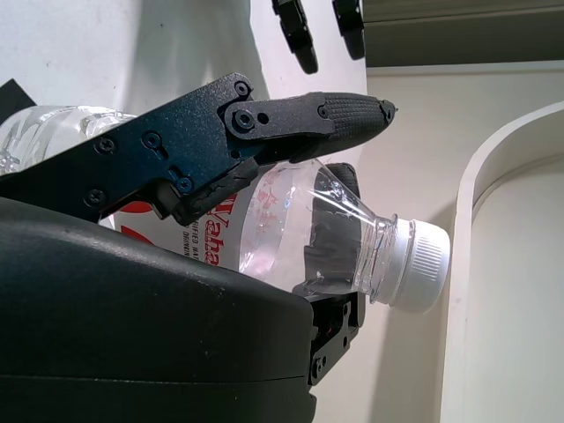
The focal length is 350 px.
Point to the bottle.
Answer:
(265, 229)

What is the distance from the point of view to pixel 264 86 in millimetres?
403
